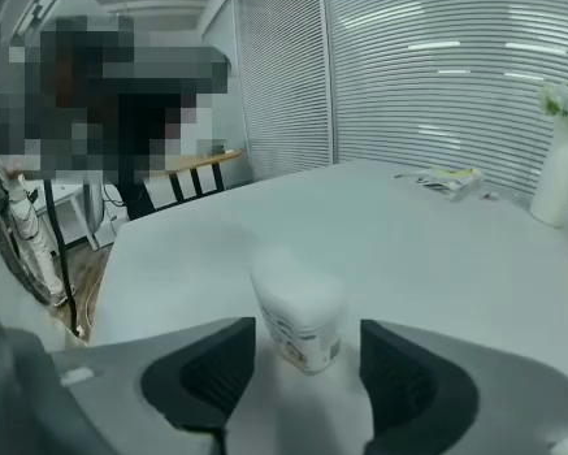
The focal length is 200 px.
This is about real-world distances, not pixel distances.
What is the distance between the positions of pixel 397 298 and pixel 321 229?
0.173 m

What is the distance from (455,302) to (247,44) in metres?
2.127

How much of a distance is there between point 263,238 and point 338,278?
0.483 feet

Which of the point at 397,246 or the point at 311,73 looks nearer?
the point at 397,246

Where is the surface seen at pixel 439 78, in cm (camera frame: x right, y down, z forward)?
(57.9, -57.4, 49.4)

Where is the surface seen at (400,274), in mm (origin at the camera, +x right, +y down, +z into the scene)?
(135, 57, 202)

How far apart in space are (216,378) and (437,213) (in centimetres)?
42.3

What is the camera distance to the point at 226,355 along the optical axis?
8.3 cm

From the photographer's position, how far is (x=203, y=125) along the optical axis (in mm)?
2562

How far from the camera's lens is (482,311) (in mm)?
130

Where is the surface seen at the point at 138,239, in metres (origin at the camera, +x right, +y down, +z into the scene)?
(-0.306, 0.027, 0.370)

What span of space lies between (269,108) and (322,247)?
153.5 centimetres

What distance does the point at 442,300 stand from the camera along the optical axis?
15.7cm

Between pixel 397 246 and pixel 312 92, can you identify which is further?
pixel 312 92

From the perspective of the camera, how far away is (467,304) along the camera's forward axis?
14.3 centimetres

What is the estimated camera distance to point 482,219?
0.900ft

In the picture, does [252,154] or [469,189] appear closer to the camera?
[469,189]

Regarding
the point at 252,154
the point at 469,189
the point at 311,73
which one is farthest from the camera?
the point at 252,154

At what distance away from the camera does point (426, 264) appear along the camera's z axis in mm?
207

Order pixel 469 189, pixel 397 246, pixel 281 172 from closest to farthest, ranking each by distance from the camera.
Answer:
pixel 397 246 → pixel 469 189 → pixel 281 172

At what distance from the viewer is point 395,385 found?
0.064 metres

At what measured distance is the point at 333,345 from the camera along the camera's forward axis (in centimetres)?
12.4

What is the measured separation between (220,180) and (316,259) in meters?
1.798
